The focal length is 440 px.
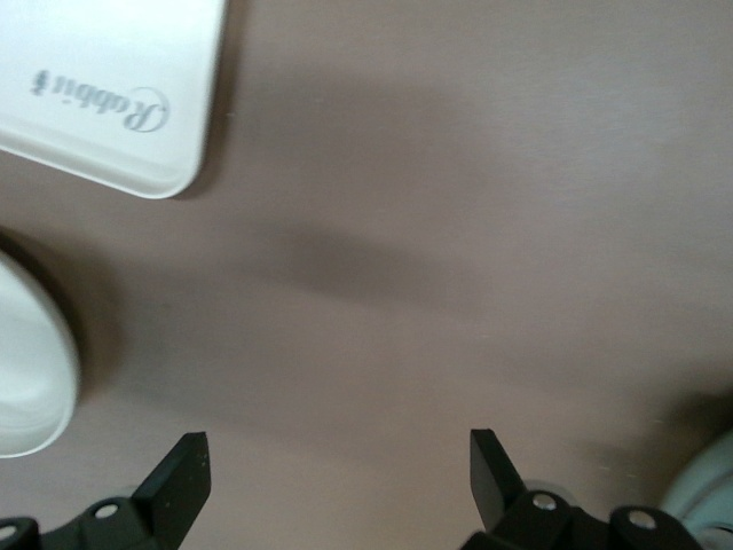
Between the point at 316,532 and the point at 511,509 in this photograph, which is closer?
the point at 511,509

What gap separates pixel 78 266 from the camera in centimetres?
31.7

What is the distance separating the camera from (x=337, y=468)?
342 mm

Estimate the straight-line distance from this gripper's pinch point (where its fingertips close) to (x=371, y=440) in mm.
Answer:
175

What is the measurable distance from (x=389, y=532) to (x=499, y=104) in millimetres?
326

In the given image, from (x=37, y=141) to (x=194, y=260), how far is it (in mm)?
124

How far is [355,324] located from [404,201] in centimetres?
8.9

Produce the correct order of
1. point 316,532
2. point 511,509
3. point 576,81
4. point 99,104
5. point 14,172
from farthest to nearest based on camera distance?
point 316,532, point 14,172, point 99,104, point 576,81, point 511,509

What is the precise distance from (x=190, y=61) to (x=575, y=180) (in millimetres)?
226

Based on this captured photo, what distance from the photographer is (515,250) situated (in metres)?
0.261

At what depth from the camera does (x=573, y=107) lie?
23.0 cm

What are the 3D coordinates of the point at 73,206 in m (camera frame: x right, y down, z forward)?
(-0.202, -0.048, 0.300)

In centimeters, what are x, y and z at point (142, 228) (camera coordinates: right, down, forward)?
(-15.3, -3.3, 29.7)

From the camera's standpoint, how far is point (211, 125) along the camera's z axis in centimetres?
26.5

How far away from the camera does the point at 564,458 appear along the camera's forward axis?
30.5cm

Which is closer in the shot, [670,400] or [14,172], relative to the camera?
[670,400]

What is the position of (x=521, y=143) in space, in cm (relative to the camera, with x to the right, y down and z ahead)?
(8.3, -7.2, 24.0)

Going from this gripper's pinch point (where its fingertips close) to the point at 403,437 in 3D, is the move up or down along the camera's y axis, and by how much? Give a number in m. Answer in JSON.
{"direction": "down", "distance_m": 0.057}

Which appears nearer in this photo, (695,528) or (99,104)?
(695,528)

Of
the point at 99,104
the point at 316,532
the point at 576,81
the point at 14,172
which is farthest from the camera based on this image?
the point at 316,532

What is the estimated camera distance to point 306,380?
318 millimetres

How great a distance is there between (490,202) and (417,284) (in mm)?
67

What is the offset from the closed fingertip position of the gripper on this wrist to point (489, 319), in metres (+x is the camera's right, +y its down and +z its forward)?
(0.086, -0.033, 0.115)

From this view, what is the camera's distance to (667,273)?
0.823 ft

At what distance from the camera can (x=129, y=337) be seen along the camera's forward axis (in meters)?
0.331

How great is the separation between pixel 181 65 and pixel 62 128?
9.4cm

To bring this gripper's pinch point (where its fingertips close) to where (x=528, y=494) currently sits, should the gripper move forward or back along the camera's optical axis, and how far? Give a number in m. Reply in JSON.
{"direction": "back", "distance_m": 0.056}
